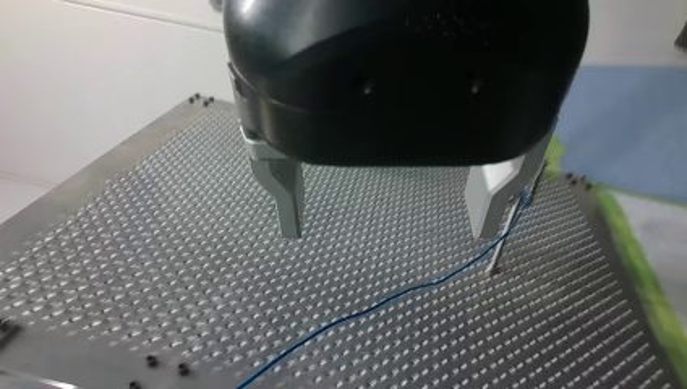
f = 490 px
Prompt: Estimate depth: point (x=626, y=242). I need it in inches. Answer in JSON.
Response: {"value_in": 30.8}

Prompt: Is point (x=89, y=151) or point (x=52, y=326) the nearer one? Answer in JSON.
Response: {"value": "point (x=52, y=326)"}

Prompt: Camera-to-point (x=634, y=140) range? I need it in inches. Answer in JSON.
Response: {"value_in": 45.7}

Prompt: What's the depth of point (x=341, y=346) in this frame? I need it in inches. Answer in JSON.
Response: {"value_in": 19.6}

